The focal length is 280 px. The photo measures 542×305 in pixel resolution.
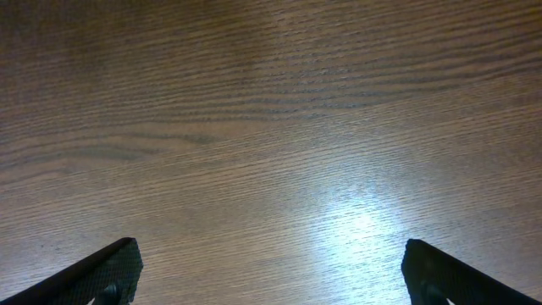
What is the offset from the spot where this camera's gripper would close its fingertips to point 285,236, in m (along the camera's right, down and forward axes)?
(0.013, 0.029, 0.110)

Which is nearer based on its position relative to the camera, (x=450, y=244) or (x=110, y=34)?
(x=110, y=34)

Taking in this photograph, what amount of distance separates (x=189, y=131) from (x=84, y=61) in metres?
0.07

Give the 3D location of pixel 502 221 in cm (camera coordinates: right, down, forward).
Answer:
(18.2, 5.4, 21.1)

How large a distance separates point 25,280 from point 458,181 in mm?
329

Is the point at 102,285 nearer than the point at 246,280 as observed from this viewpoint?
Yes

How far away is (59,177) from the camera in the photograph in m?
0.18

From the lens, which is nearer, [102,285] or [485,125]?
[102,285]

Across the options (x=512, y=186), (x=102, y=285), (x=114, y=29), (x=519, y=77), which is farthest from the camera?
(x=512, y=186)

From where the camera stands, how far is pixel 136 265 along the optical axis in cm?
9.3

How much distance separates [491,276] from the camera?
22.4cm

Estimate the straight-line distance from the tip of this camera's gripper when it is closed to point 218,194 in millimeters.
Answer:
104

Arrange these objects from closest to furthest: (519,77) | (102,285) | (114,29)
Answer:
(102,285), (114,29), (519,77)

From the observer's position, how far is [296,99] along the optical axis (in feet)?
0.58

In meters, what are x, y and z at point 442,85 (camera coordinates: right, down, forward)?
(0.116, -0.044, 0.181)

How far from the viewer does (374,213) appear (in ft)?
0.67

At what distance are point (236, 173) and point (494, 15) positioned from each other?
193 millimetres

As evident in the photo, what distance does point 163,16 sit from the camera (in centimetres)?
16.1

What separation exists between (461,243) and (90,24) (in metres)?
0.30

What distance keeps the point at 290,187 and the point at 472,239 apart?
15.2 cm

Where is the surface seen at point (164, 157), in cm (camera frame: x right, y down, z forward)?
(-6.9, 0.4, 18.3)

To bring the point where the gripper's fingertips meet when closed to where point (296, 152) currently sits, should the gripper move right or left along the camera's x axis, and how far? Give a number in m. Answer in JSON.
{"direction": "right", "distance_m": 0.019}

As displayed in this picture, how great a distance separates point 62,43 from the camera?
0.16m

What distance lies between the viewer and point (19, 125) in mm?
173

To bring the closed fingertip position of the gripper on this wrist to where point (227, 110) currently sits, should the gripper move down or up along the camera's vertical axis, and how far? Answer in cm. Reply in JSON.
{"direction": "up", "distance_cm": 6.1}

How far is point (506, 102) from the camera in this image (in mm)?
186
